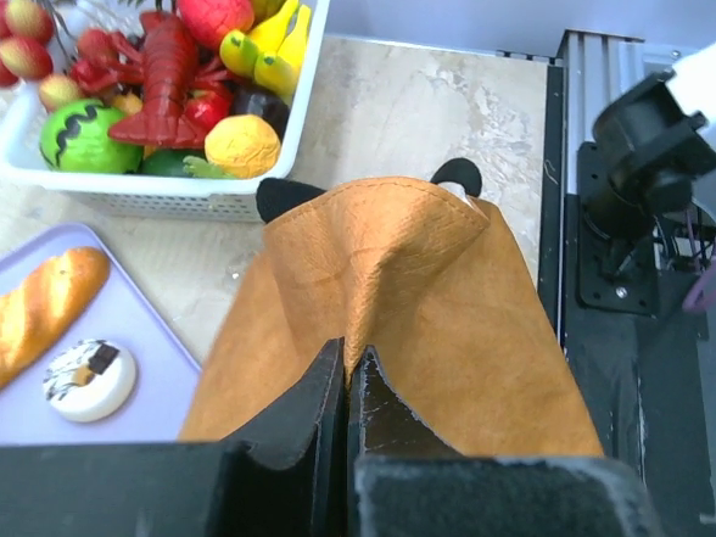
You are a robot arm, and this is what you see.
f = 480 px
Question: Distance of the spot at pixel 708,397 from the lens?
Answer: around 37.4cm

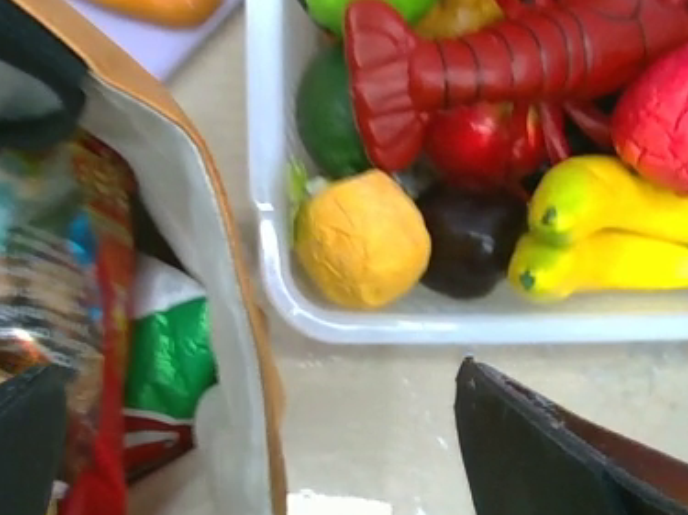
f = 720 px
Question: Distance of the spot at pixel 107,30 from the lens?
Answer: around 42.0cm

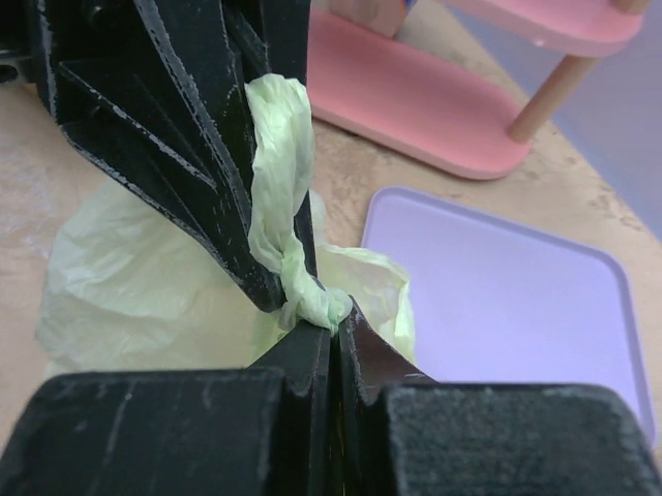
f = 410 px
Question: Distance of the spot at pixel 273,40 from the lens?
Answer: around 9.2cm

